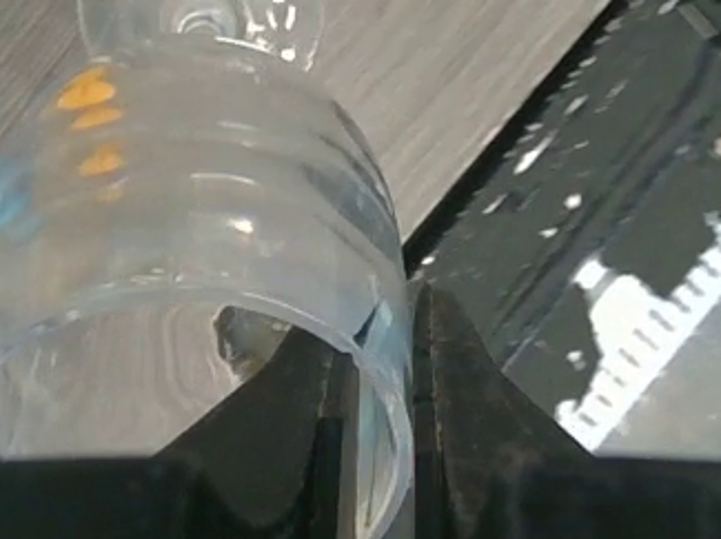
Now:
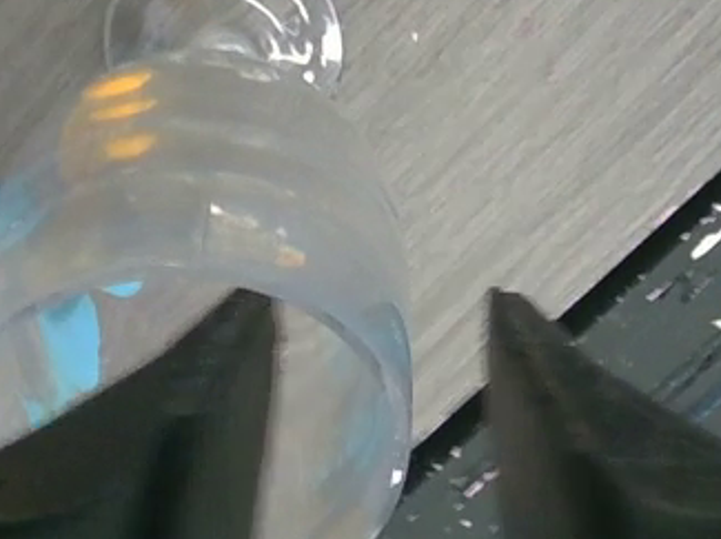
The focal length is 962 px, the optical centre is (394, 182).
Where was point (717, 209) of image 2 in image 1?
[531, 129]
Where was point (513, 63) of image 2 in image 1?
[353, 4]
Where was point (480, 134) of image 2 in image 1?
[331, 66]
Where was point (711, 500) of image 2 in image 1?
on the gripper
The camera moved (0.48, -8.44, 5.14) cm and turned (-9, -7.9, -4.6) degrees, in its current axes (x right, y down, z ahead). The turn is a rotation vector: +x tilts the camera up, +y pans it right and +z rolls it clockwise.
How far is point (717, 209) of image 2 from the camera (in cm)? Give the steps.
Match in image 1: (531, 129)
Lens distortion: small
Without the rotation = (531, 129) rotated by (9, 7.9, 4.6) degrees = (685, -12)
Parallax in y = -12 - 209 = -221 px
Pixels from centre = -12 - 182 = -194 px
Depth = (focal length × move down - pixels from centre × move ahead) / parallax = (962 × (-8.44) - (-194) × 5.14) / (-221) = (-8119.28 - (-997.16)) / (-221) = -7122.12 / (-221) = 32.2 cm
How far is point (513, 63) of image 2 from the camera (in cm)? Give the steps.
Match in image 1: (353, 4)
Lens distortion: small
Without the rotation = (353, 4) rotated by (9, 7.9, 4.6) degrees = (509, -157)
Parallax in y = -157 - 63 = -220 px
Pixels from centre = -157 - 182 = -339 px
Depth = (focal length × move down - pixels from centre × move ahead) / parallax = (962 × (-8.44) - (-339) × 5.14) / (-220) = (-8119.28 - (-1742.46)) / (-220) = -6376.82 / (-220) = 29.0 cm
